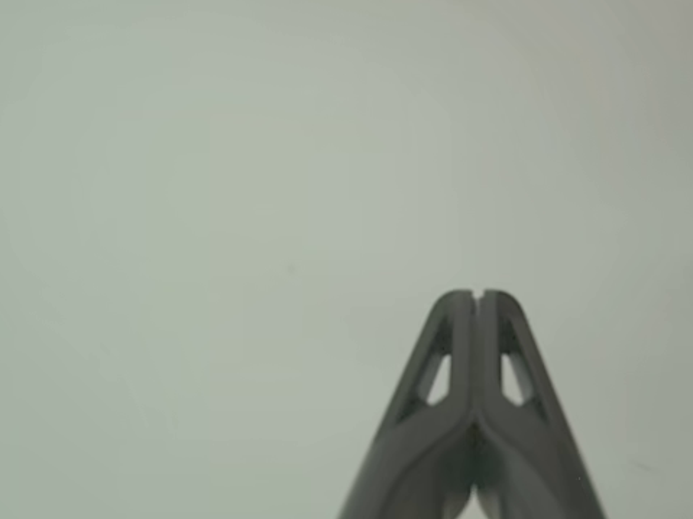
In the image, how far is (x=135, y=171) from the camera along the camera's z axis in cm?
68.8

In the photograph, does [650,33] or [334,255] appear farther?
[334,255]

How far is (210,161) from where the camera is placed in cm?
67.7

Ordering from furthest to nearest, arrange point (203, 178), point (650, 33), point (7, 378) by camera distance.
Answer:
point (7, 378)
point (203, 178)
point (650, 33)

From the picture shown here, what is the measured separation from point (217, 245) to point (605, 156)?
379 millimetres

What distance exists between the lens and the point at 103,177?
2.278 feet

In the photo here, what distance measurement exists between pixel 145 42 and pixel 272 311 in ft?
0.911

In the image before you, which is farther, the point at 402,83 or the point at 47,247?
the point at 47,247

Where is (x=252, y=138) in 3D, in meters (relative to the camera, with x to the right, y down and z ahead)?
(-0.082, -0.109, 0.661)

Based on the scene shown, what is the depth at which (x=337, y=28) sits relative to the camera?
0.604 metres

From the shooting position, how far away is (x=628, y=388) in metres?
0.757

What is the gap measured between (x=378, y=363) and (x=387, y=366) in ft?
0.033

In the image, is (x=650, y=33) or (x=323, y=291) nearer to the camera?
(x=650, y=33)

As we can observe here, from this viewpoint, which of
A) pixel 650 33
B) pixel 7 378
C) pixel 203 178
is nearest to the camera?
pixel 650 33

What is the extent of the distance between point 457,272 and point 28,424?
1.661 ft

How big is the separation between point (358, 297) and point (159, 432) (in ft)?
0.949

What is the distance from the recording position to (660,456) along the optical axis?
803mm

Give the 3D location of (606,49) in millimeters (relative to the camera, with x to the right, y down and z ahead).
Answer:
(222, -184, 585)

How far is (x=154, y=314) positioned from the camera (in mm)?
765

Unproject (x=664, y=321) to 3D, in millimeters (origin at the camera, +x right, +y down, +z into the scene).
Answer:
(337, 66, 710)

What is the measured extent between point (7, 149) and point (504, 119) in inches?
17.31

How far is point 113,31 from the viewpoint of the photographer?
2.058ft

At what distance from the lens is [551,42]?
23.11 inches
